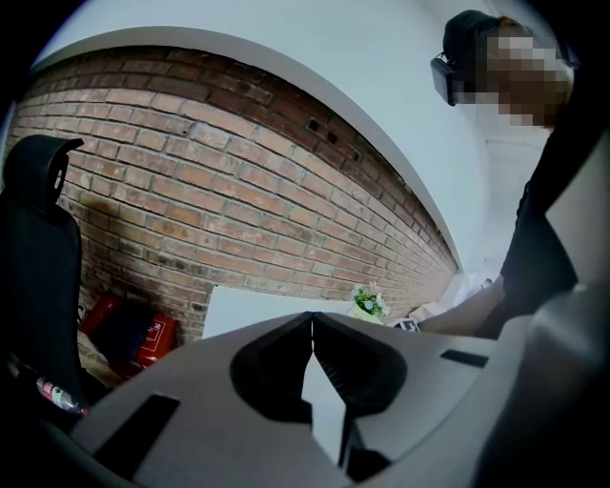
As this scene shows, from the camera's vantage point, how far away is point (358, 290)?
0.611 meters

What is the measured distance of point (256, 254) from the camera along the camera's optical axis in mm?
485

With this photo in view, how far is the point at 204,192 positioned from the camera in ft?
1.165

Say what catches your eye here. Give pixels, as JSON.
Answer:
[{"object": "red box", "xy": [158, 336]}, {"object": "black chair", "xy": [37, 239]}]

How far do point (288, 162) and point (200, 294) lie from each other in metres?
0.563

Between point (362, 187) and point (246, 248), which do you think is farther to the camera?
point (362, 187)

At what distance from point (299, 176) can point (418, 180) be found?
488mm

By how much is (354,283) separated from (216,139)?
0.838m

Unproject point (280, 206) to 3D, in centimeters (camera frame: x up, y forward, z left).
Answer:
(12.1, 45.6, 8.6)

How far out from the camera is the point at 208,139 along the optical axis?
305 millimetres

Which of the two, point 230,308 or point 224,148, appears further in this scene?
point 230,308

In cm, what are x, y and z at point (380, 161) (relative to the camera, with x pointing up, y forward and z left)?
(35.0, 52.6, -31.4)

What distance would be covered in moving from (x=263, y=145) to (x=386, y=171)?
0.519 meters

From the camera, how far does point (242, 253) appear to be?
46.4cm

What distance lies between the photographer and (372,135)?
38.5cm

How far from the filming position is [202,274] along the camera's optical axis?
434 millimetres

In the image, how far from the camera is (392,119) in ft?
1.061
